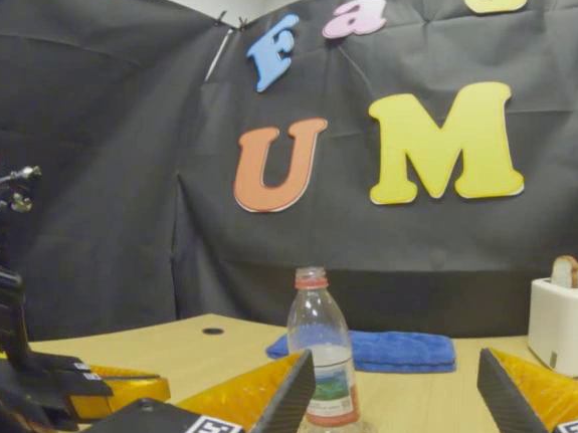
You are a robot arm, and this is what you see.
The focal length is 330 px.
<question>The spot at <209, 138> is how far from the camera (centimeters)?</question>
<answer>120.4 centimeters</answer>
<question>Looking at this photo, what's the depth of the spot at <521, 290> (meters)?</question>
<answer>0.511 meters</answer>
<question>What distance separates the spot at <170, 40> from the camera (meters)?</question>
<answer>1.263 meters</answer>
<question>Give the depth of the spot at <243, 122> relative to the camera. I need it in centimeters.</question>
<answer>115.4 centimeters</answer>
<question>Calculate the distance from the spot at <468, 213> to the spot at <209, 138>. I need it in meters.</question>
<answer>0.974 meters</answer>
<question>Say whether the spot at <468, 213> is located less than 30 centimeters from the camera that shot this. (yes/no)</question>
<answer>no</answer>
